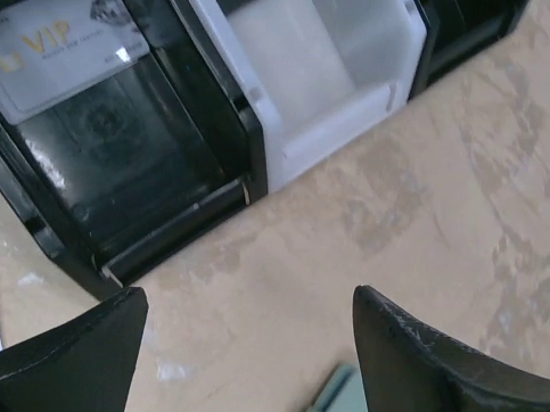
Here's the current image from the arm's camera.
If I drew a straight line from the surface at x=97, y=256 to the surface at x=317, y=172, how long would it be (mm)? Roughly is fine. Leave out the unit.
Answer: 165
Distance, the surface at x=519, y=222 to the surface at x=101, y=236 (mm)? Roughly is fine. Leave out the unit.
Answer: 355
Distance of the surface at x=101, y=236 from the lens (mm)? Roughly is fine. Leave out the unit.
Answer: 275
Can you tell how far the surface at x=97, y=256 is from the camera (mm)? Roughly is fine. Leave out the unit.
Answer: 243
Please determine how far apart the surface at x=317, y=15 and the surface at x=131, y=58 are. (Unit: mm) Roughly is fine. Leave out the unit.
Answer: 139
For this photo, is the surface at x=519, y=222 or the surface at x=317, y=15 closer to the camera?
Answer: surface at x=317, y=15
